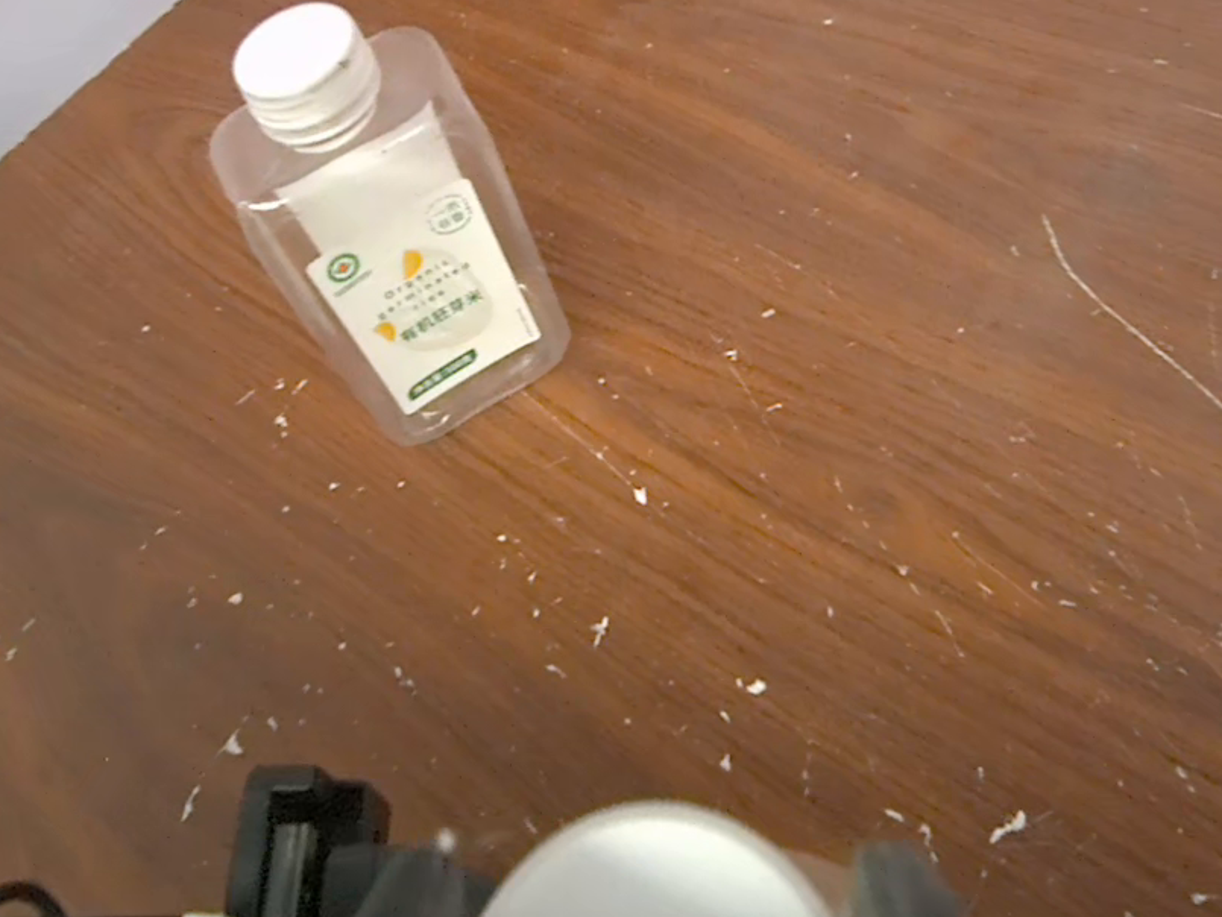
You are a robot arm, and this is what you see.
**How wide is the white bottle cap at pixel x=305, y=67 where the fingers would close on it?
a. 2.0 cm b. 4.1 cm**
b. 4.1 cm

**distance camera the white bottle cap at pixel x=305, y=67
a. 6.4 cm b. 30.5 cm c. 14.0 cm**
b. 30.5 cm

